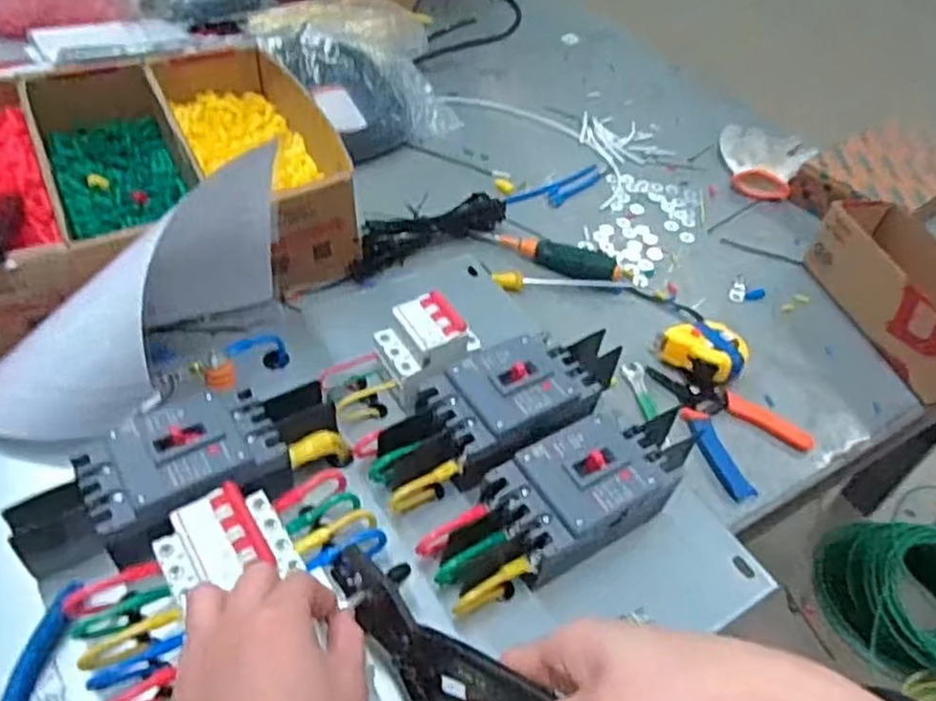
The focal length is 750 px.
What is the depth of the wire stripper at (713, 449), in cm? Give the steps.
Opposite edges: (652, 367), (744, 502)
Real span ≈ 15.1 cm
Span in the image = sqrt((744 - 652)^2 + (502 - 367)^2) = 163 px
Distance from the camera = focal length * real span / span in the image = 750 * 15.1 / 163 = 69.5 cm
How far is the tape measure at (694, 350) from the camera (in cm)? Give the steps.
Opposite edges: (660, 332), (746, 363)
Real span ≈ 8.9 cm
Span in the image = sqrt((746 - 660)^2 + (363 - 332)^2) = 91 px
Distance from the camera = focal length * real span / span in the image = 750 * 8.9 / 91 = 73.4 cm
